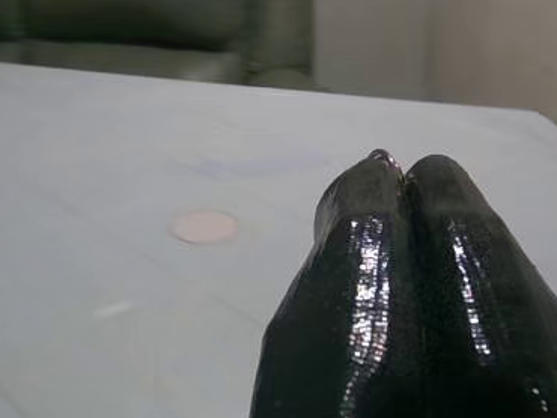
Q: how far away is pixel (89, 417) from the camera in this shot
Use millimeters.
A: 277 mm, roughly.
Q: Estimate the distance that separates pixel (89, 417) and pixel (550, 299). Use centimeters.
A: Approximately 24.9 cm.
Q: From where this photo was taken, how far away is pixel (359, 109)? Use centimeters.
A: I'd say 80.7 cm.
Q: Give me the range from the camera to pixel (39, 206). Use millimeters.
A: 449 mm.
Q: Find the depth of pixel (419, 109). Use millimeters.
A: 787 mm, roughly.
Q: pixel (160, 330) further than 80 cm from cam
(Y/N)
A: N
